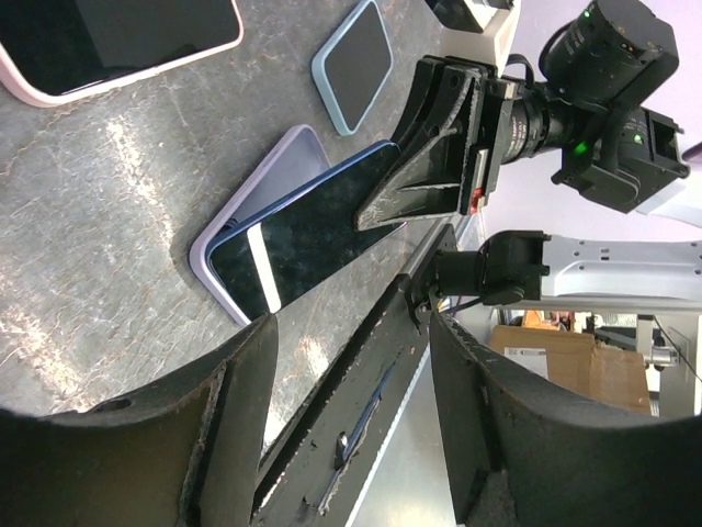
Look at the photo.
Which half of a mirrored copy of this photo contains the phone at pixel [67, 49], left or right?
right

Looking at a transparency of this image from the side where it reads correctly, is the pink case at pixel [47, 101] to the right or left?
left

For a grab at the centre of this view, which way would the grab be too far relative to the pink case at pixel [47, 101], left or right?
right

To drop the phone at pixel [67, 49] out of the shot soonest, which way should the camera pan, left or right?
right

